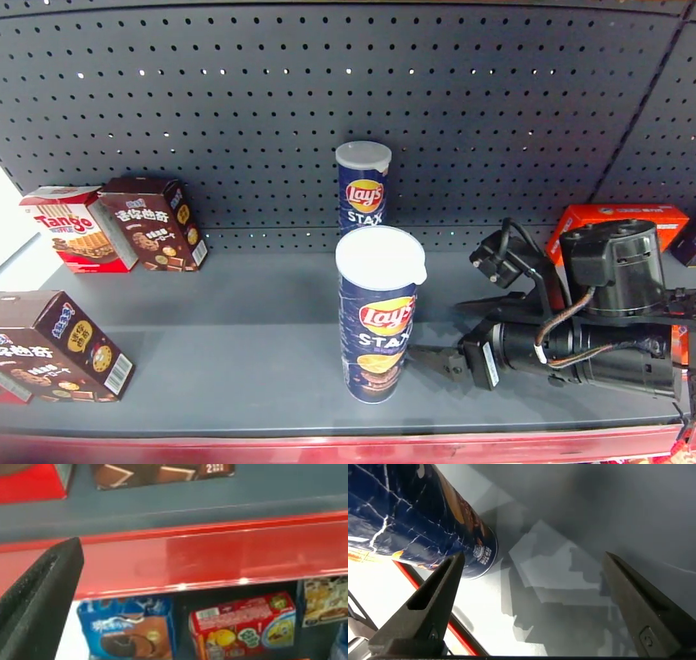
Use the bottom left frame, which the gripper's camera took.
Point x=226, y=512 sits 23.1 centimeters from the camera.
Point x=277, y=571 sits 23.6 centimeters from the camera.
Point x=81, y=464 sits 27.3 centimeters from the camera.
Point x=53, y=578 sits 10.7 centimeters from the camera.
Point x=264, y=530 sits 22.4 centimeters from the camera.
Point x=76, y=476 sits 26.5 centimeters from the camera.
